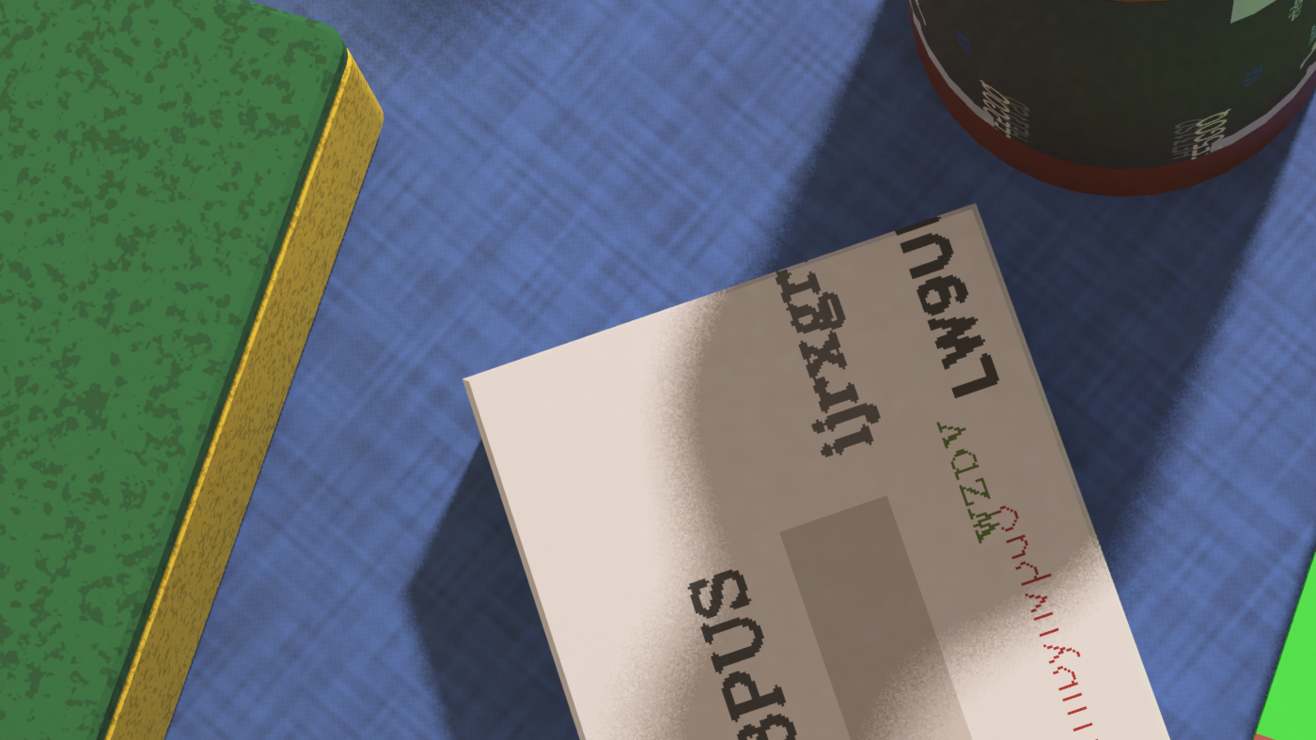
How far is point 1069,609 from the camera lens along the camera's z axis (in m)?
0.52

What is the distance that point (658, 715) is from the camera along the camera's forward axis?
1.704 ft

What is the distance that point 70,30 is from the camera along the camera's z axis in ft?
1.76

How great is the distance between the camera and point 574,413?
0.53 m

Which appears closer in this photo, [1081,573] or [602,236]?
[1081,573]

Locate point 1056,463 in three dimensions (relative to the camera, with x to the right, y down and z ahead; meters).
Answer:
(0.051, 0.012, 0.522)

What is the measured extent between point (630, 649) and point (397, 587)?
0.05 m

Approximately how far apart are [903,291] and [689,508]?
0.131ft

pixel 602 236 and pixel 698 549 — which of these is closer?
pixel 698 549

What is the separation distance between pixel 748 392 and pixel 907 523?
2.7cm

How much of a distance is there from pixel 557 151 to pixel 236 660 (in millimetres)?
84

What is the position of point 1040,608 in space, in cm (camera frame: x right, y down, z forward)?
(4.9, 3.1, 51.8)

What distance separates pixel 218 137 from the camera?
0.53m

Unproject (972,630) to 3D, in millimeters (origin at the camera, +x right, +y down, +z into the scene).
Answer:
(40, 33, 518)

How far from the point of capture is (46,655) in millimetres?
520

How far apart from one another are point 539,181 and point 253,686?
81 millimetres

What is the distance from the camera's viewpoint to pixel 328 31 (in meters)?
0.53

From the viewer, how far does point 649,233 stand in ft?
1.85

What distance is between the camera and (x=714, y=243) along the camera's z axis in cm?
56.2
